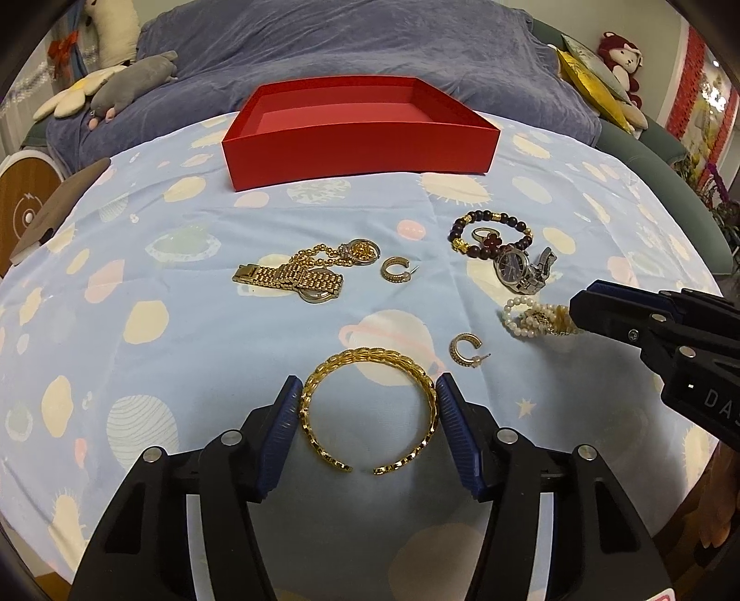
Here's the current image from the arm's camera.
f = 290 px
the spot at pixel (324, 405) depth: 12.0 centimeters
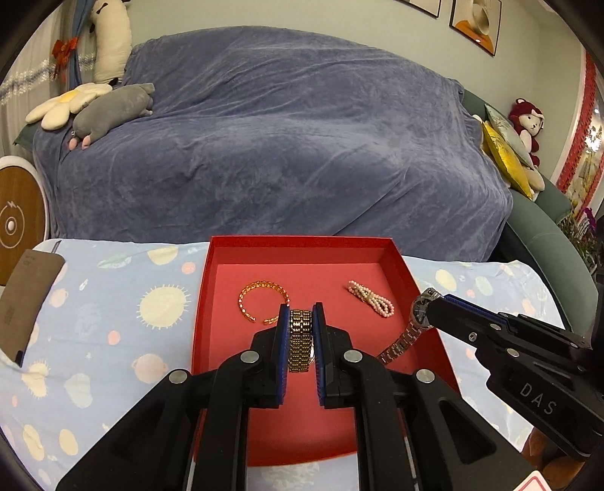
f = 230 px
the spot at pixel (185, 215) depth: 70.2 centimeters
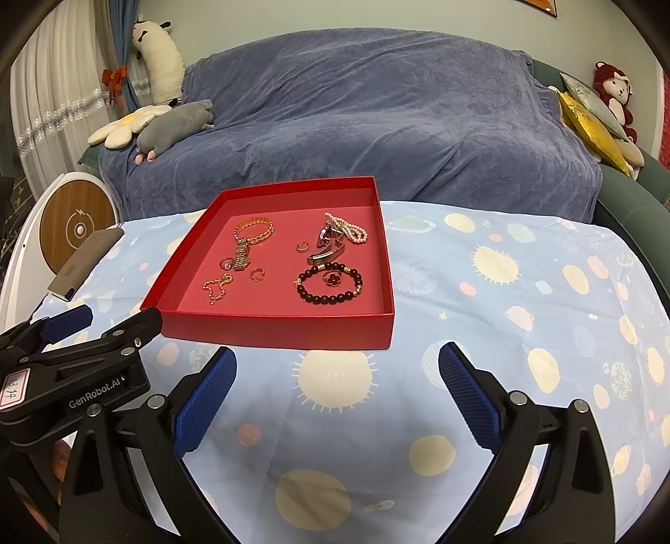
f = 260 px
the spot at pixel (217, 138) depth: 85.9 centimeters
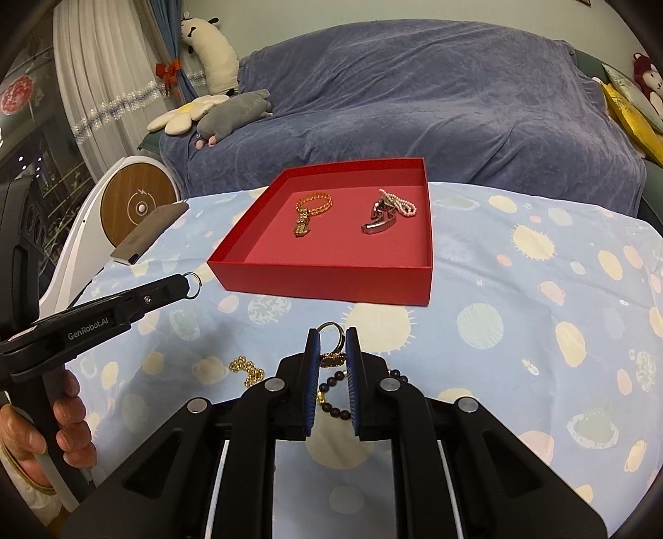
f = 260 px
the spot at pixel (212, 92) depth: 137.6 centimeters
